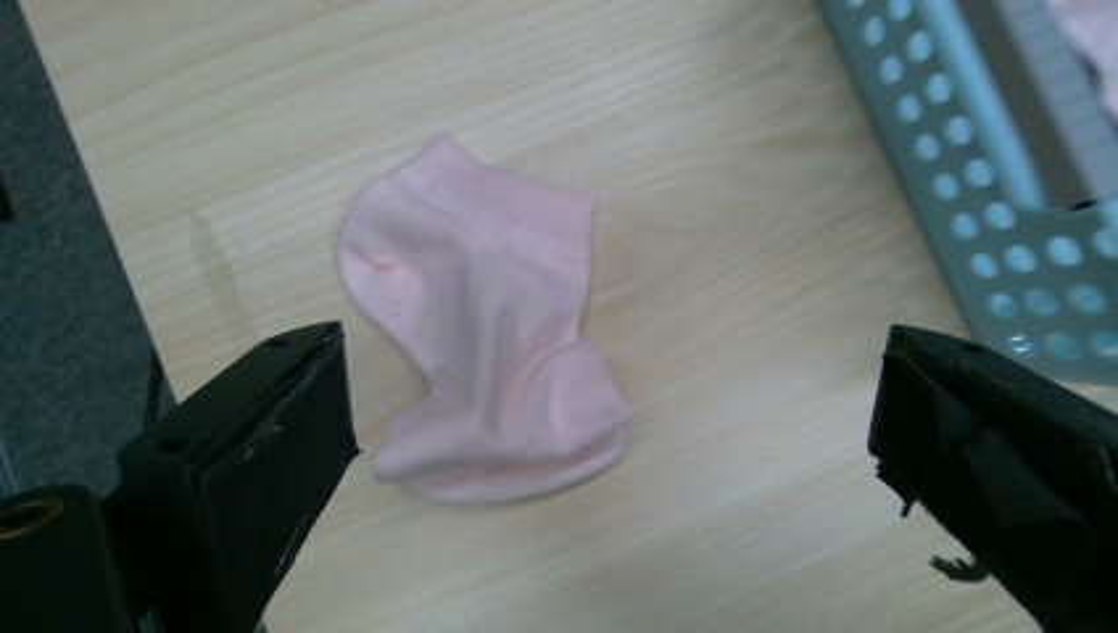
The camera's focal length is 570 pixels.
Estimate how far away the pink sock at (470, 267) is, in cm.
21.3
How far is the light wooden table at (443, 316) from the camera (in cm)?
21.5
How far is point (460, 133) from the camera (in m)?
0.22
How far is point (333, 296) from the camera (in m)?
0.21
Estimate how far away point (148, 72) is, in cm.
21.5
